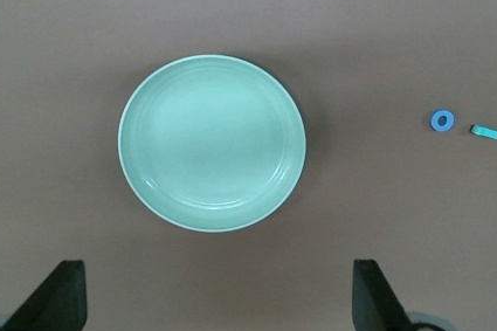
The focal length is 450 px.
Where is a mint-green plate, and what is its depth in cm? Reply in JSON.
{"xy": [213, 133], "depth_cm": 49.9}
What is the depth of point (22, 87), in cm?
49.1
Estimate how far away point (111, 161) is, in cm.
51.1
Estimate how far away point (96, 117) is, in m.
0.50
